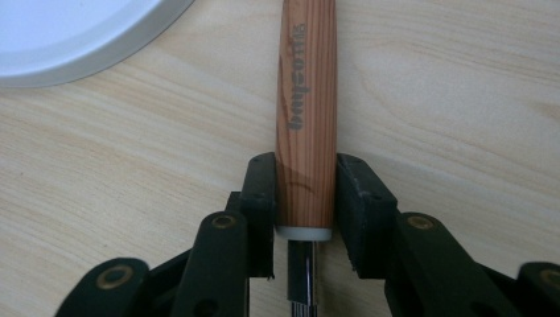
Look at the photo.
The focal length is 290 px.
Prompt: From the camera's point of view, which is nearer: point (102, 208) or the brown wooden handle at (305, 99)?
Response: the brown wooden handle at (305, 99)

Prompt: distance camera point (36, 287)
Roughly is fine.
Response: 13cm

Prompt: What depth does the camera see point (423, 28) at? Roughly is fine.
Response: 11cm

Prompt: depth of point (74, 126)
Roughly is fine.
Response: 13cm

